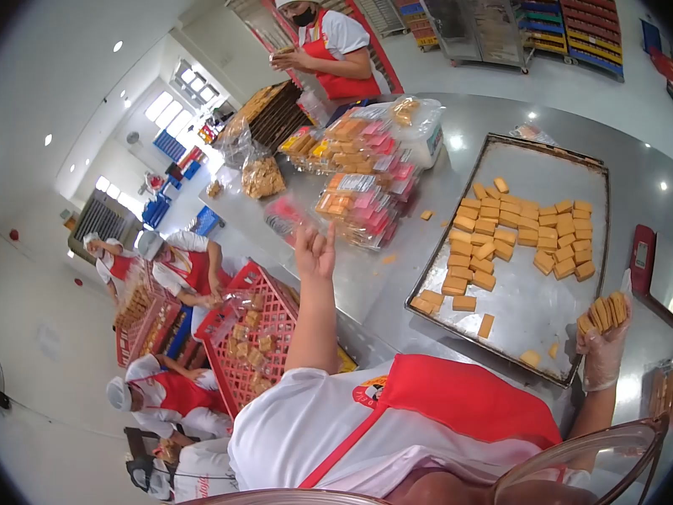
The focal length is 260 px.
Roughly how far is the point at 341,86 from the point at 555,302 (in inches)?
45.38

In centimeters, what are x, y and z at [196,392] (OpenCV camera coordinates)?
(-81.9, 81.9, 118.3)

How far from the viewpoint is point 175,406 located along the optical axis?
1.081m

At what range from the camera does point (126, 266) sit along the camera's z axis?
5.673 feet

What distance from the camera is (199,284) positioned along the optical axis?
144.9 cm

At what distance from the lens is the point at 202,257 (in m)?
1.443

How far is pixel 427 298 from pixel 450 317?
2.07 inches

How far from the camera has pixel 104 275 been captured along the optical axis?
177.9cm

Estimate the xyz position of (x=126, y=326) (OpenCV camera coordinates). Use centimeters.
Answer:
(-171.3, 59.6, 152.3)

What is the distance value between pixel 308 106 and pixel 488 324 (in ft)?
3.254

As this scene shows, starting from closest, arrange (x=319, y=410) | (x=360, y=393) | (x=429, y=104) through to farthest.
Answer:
1. (x=319, y=410)
2. (x=360, y=393)
3. (x=429, y=104)

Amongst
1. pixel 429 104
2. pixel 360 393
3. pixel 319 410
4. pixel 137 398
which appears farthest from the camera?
pixel 137 398

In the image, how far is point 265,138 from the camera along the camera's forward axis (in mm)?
1026

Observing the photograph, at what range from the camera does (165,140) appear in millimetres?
5438

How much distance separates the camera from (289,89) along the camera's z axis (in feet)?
3.265

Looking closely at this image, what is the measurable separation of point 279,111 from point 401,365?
111.0 centimetres

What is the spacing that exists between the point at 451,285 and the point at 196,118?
6846mm

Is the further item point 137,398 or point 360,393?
point 137,398

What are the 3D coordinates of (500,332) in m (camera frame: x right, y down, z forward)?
(0.254, 0.123, 0.328)

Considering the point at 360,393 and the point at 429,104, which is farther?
the point at 429,104

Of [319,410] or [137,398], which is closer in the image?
[319,410]

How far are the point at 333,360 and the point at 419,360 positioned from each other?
184mm

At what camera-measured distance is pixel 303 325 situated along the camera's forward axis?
0.444 m
